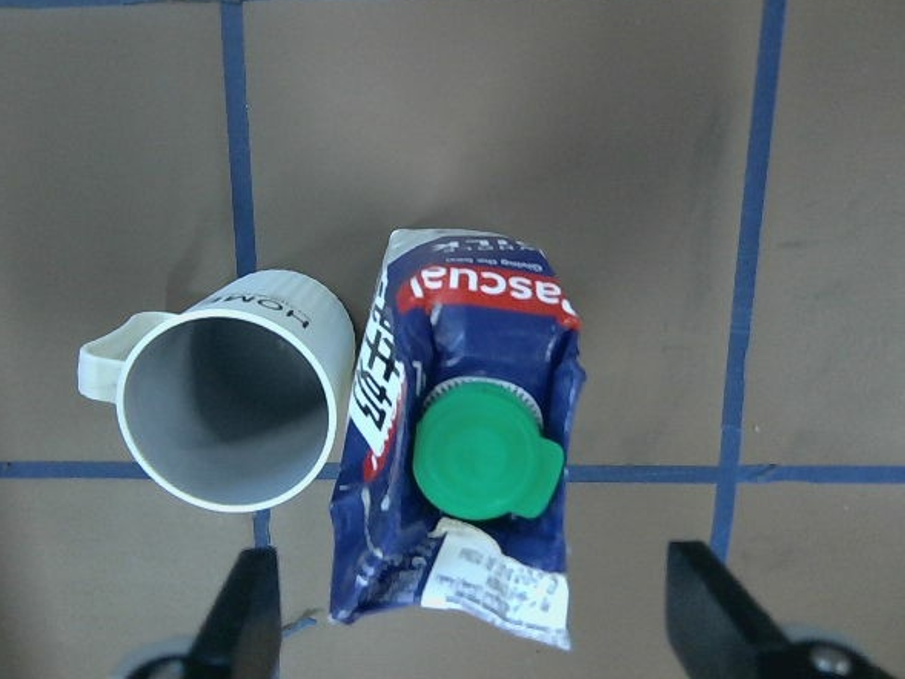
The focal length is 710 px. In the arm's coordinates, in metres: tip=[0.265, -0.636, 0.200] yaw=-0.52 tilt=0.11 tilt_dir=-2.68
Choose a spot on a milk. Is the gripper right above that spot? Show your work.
Milk: at (461, 449)
Going straight down, the gripper lands at: (470, 551)
Offset right in the picture ≈ -0.001 m
Offset up in the picture ≈ 0.025 m
Picture right, in the arm's axes = (cos(yaw), sin(yaw)) = (cos(-0.52), sin(-0.52)) = (0.868, -0.497)
Picture up, in the arm's axes = (-sin(yaw), cos(yaw)) = (0.497, 0.868)
Move = offset right * picture right + offset up * picture up = -0.001 * (0.868, -0.497) + 0.025 * (0.497, 0.868) = (0.012, 0.022) m
Target = tip + move = (0.265, -0.636) + (0.012, 0.022) = (0.277, -0.614) m
Length of the move = sqrt(0.012^2 + 0.022^2) = 0.025 m
Lined up (within 0.02 m)? 0.025 >= 0.02, so no
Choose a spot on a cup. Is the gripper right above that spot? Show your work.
Cup: at (229, 410)
Going straight down, the gripper lands at: (470, 551)
Offset right in the picture ≈ -0.115 m
Offset up in the picture ≈ -0.023 m (as if seen from straight overhead; perspective puts the point's pixel above the landing spot)
Picture right, in the arm's axes = (cos(yaw), sin(yaw)) = (cos(-0.52), sin(-0.52)) = (0.868, -0.497)
Picture up, in the arm's axes = (-sin(yaw), cos(yaw)) = (0.497, 0.868)
Move = offset right * picture right + offset up * picture up = -0.115 * (0.868, -0.497) + (-0.023) * (0.497, 0.868) = (-0.111, 0.037) m
Target = tip + move = (0.265, -0.636) + (-0.111, 0.037) = (0.154, -0.599) m
Length of the move = sqrt((-0.111)^2 + 0.037^2) = 0.117 m
Lined up (within 0.02 m)? 0.117 >= 0.02, so no
